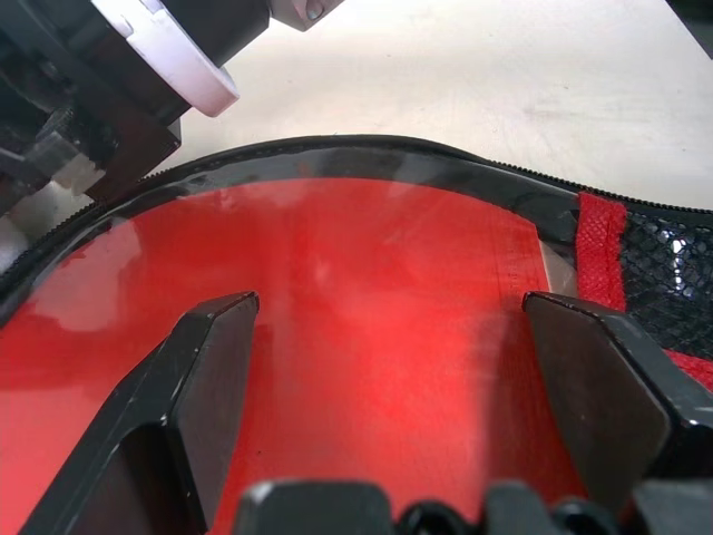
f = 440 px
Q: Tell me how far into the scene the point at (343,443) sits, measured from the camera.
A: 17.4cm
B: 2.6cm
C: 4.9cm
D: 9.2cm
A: D
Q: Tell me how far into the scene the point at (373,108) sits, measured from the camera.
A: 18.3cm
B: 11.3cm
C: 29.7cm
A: A
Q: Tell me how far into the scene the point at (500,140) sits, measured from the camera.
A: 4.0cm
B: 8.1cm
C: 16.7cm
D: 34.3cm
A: C
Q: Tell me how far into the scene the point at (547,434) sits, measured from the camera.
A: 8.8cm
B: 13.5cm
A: A
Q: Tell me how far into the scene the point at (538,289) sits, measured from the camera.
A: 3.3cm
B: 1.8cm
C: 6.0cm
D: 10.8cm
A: D
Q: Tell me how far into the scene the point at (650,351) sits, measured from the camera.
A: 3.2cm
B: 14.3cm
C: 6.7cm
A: C
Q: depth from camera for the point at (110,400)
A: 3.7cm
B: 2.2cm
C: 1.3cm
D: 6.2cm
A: D
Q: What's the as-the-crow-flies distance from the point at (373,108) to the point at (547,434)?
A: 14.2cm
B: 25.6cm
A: A
